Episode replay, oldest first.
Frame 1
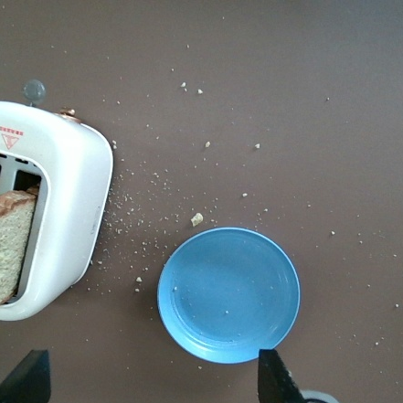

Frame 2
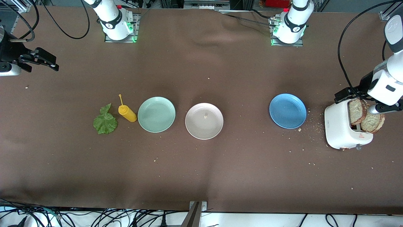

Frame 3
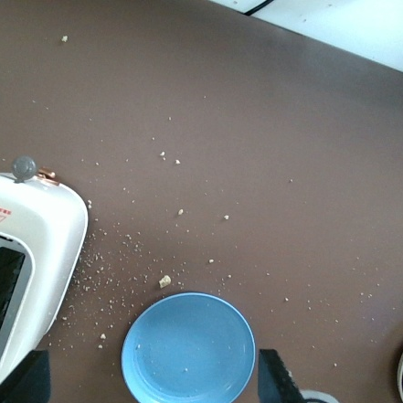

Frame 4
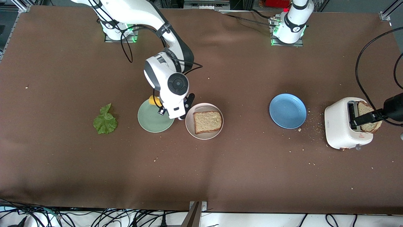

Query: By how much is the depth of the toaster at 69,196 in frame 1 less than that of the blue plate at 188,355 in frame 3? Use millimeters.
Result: 183 millimeters
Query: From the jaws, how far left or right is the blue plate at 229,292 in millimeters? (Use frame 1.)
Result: right 84 millimeters
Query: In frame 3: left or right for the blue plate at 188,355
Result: right
